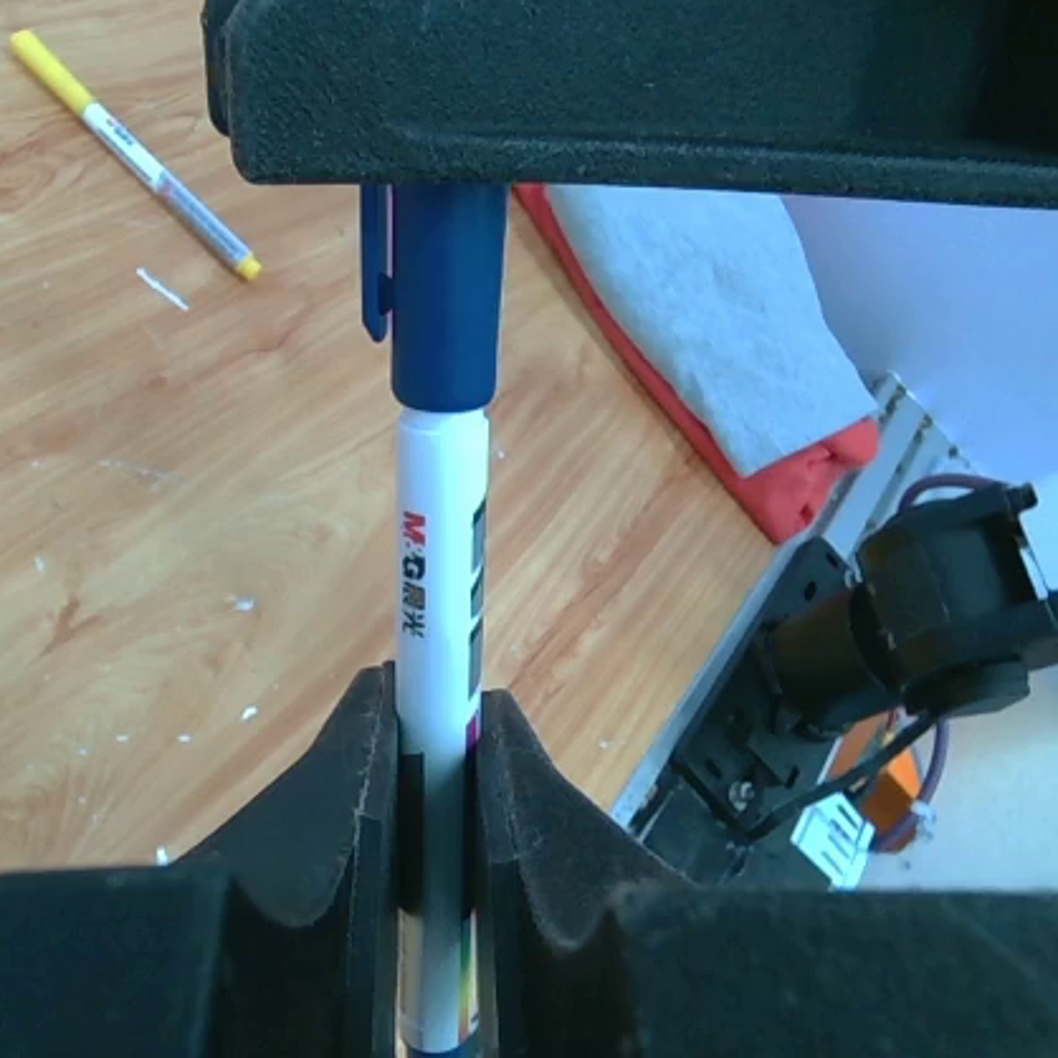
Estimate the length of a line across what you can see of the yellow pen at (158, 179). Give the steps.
Real size ≈ 14.5 cm
Endpoints: (13, 34), (257, 277)
Size in the image = sqrt((257 - 13)^2 + (277 - 34)^2) = 344 px
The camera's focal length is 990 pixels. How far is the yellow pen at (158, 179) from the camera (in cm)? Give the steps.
Depth = focal length * real size / size in the image = 990 * 14.5 / 344 = 41.7 cm
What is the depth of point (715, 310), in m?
0.554
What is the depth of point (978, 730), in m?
0.595
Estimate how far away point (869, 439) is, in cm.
60.7
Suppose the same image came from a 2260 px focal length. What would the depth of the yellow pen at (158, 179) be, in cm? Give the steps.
Depth = focal length * real size / size in the image = 2260 * 14.5 / 344 = 95.3 cm
